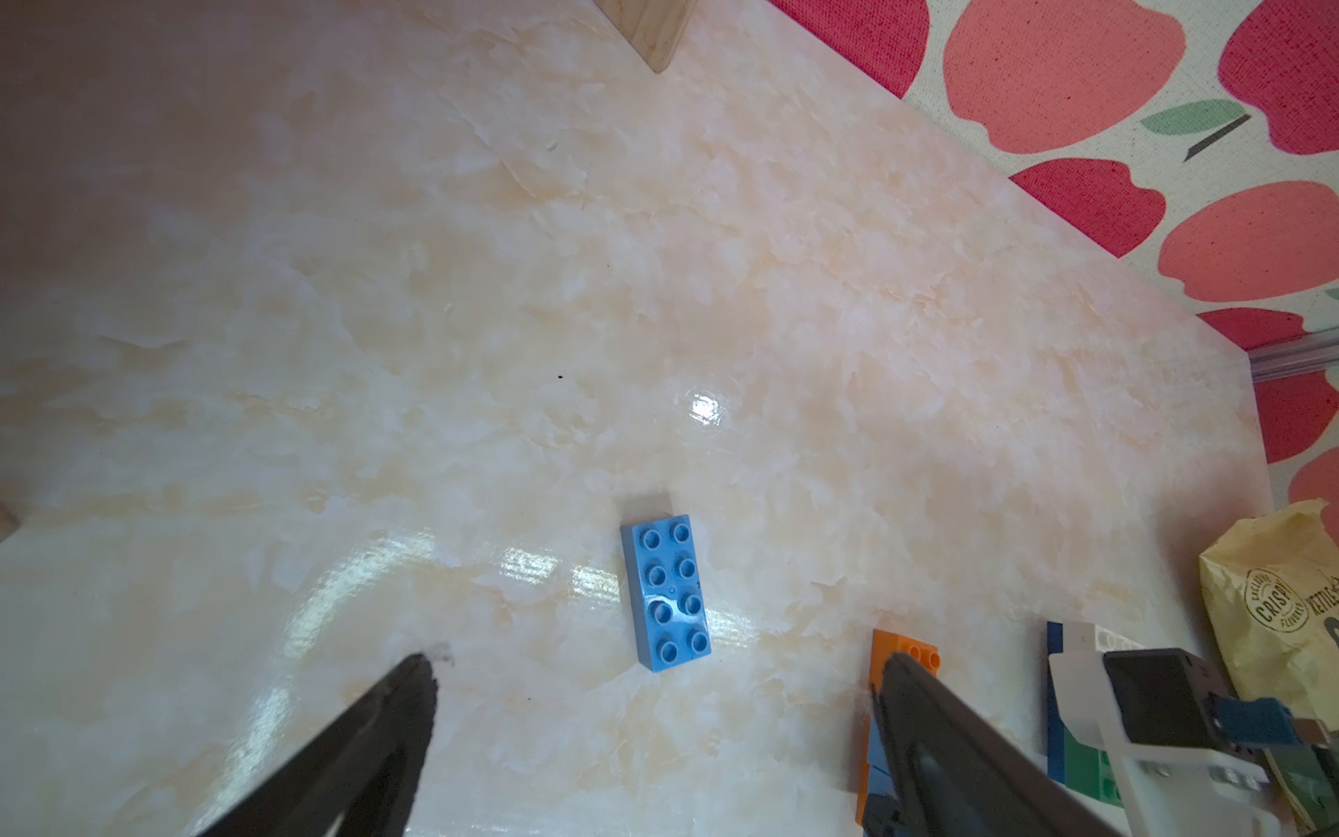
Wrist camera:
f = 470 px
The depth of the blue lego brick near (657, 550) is 0.230 m.
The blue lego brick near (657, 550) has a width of 0.034 m.
